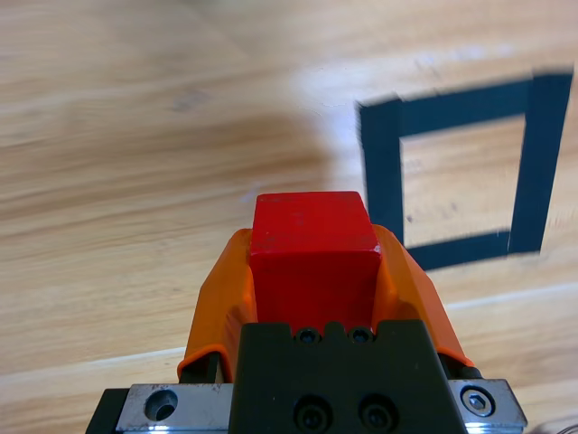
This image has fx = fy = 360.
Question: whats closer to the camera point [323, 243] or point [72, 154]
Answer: Closer: point [323, 243]

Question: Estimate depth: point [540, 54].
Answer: The depth is 16 cm.

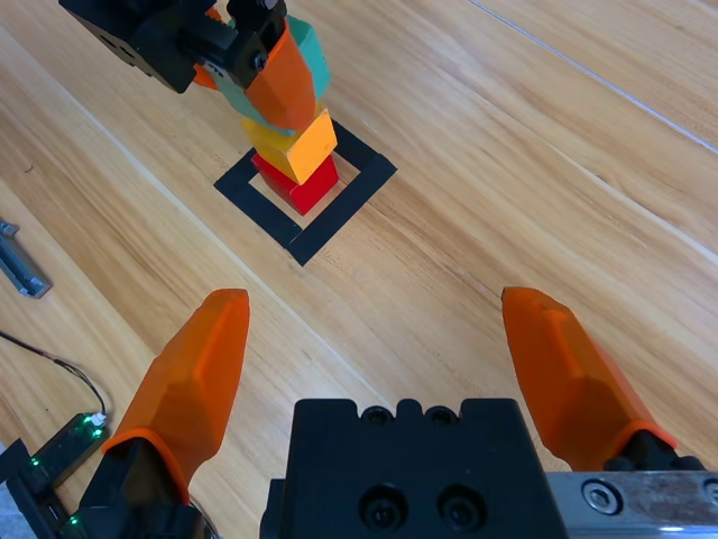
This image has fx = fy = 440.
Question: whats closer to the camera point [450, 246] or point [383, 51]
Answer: Closer: point [450, 246]

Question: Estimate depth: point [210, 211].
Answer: The depth is 34 cm.

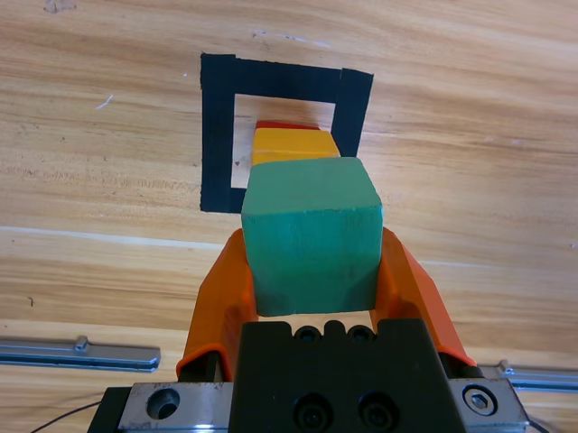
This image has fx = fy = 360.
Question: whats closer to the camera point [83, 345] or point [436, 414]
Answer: Closer: point [436, 414]

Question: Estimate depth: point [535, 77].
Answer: The depth is 22 cm.

